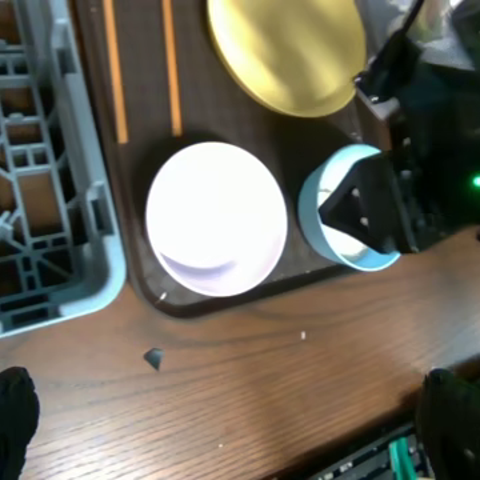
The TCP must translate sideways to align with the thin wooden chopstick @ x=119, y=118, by 0.08 m to the left.
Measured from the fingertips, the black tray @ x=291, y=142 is 0.37 m away.
